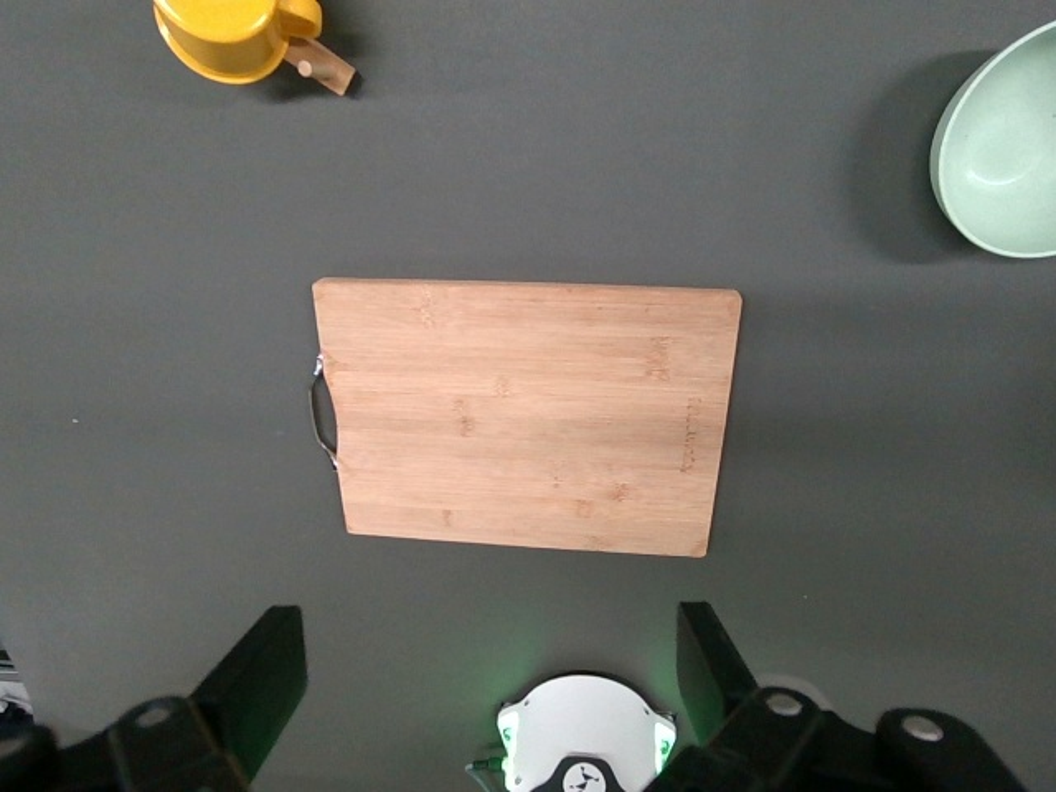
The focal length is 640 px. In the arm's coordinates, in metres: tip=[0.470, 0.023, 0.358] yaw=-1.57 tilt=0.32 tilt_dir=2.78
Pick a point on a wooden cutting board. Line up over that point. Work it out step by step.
Wooden cutting board: pixel (528, 414)
Going straight down, the gripper lands at: (572, 309)
Offset right in the image ≈ -0.035 m
Offset up in the image ≈ -0.089 m
Image right, in the arm's axes = (cos(yaw), sin(yaw)) = (cos(-1.57), sin(-1.57)) = (0.001, -1.000)
Image up, in the arm's axes = (-sin(yaw), cos(yaw)) = (1.000, 0.001)
Move = offset right · image right + offset up · image up = -0.035 · (0.001, -1.000) + (-0.089) · (1.000, 0.001) = (-0.089, 0.035) m
New position = tip + move = (0.470, 0.023) + (-0.089, 0.035) = (0.381, 0.058) m
Length of the move = √((-0.089)² + 0.035²) = 0.096 m
Lined up before the move (within 0.02 m)? 0.096 ≥ 0.02, so no
